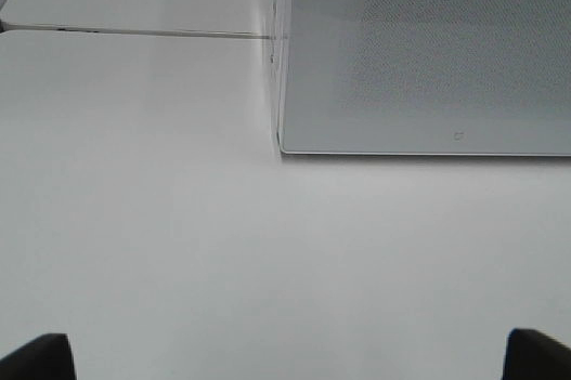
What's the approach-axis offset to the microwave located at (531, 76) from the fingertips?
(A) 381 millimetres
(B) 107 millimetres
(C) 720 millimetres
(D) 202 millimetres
(A) 381 millimetres
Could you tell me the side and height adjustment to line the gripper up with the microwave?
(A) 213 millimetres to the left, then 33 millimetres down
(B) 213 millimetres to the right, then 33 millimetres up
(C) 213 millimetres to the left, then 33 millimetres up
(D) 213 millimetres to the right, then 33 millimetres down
(B) 213 millimetres to the right, then 33 millimetres up
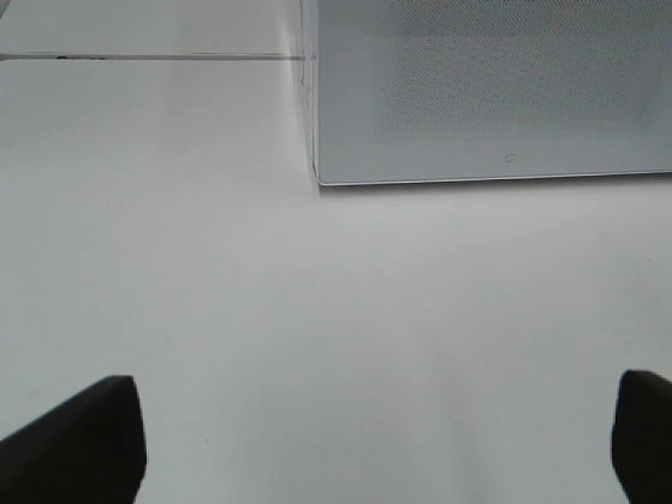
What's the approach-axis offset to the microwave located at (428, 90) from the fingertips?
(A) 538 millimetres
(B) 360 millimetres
(B) 360 millimetres
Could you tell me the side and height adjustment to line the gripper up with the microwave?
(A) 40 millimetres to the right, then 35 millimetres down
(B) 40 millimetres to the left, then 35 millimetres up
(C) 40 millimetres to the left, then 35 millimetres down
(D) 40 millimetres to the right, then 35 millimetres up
(D) 40 millimetres to the right, then 35 millimetres up
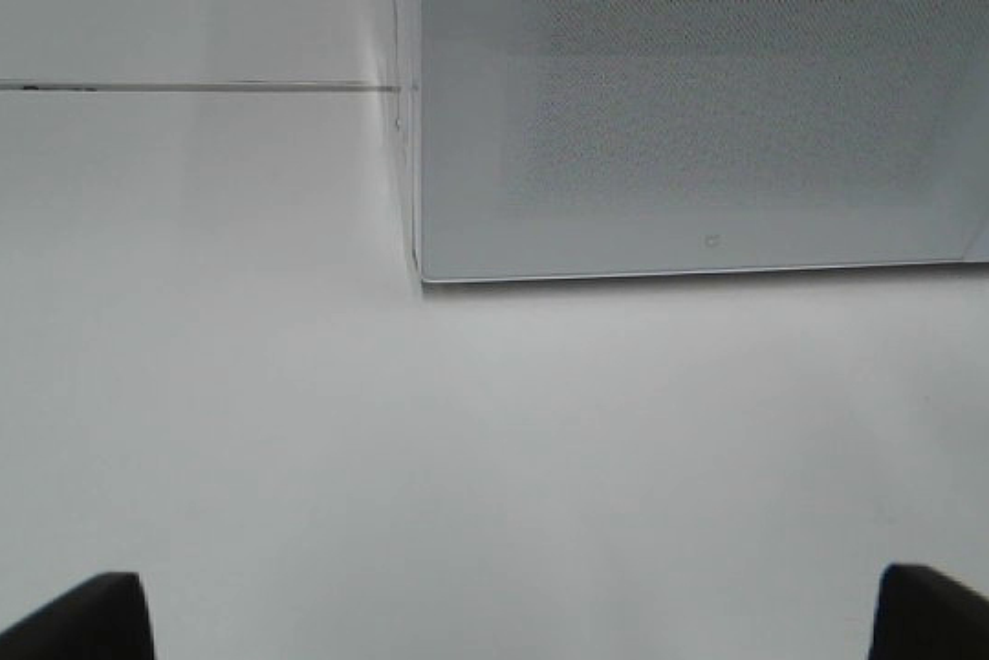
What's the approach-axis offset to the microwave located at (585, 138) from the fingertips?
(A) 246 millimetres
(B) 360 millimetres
(B) 360 millimetres
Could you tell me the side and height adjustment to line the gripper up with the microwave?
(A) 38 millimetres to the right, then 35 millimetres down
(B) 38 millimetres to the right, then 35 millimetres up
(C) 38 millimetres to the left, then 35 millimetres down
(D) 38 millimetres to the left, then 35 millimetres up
(B) 38 millimetres to the right, then 35 millimetres up
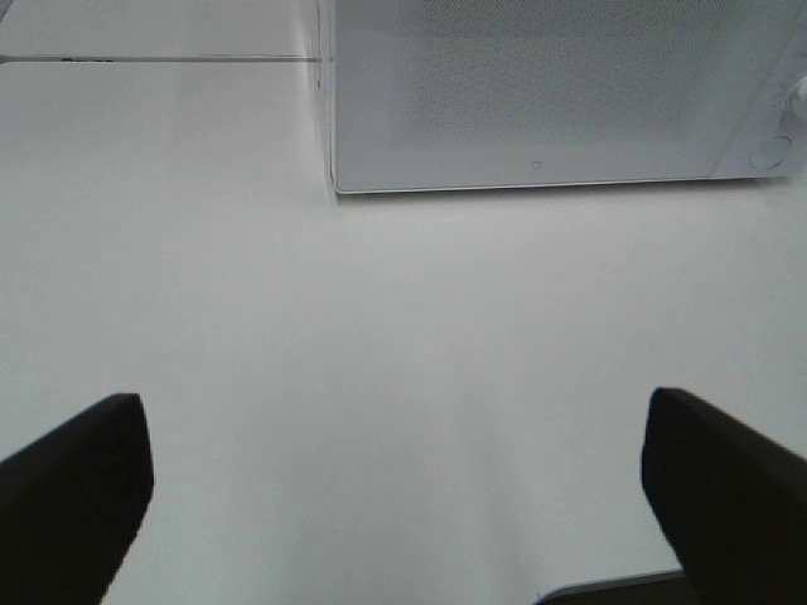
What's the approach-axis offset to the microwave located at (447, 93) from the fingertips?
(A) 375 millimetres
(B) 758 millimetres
(A) 375 millimetres
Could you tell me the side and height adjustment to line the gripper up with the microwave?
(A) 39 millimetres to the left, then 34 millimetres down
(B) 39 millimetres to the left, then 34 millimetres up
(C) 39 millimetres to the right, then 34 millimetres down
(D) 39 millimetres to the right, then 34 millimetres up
(D) 39 millimetres to the right, then 34 millimetres up
